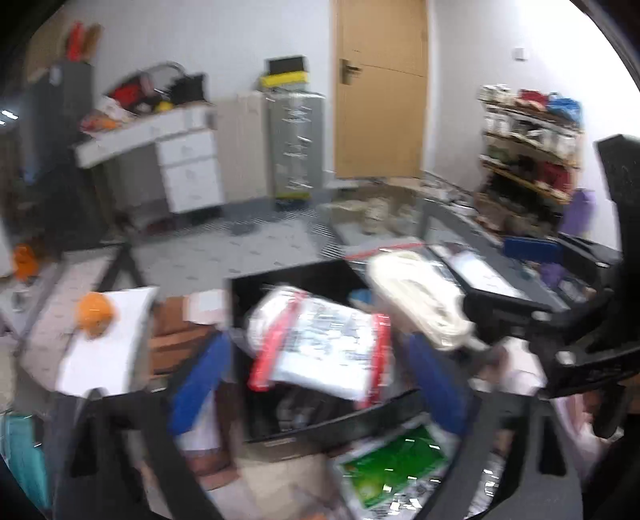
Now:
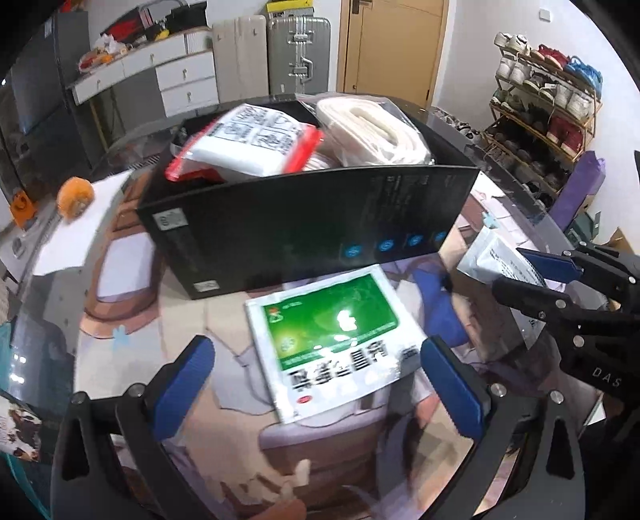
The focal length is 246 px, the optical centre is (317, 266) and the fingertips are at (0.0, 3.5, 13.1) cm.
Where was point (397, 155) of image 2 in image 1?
[447, 334]
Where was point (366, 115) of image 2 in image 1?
[413, 281]
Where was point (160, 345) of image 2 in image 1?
[251, 501]
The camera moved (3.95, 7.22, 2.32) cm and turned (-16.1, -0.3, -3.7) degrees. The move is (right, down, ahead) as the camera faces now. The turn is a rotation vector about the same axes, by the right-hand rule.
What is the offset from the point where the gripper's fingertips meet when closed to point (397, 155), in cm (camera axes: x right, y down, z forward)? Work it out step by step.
Same point in image 1: (447, 334)
Lens distortion: too large to triangulate
Estimated depth ≈ 12.5 cm
Right of the camera ≈ 4.5 cm
Down from the camera ≈ -6.3 cm
From the fingertips = (right, down, depth) − fingertips = (4.5, -6.3, 12.5) − (0.0, 3.5, 13.1) = (4.5, -9.8, -0.6) cm
Is that point where the fingertips would close? no
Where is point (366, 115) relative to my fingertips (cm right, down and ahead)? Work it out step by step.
Same point in image 1: (413, 281)
Lens distortion: too large to triangulate
Estimated depth ≈ 14.6 cm
Right of the camera ≈ 3.4 cm
Down from the camera ≈ -10.5 cm
From the fingertips = (right, down, depth) − fingertips = (3.4, -10.5, 14.6) − (0.0, 3.5, 13.1) = (3.4, -14.0, 1.5) cm
Is that point where the fingertips would close? no
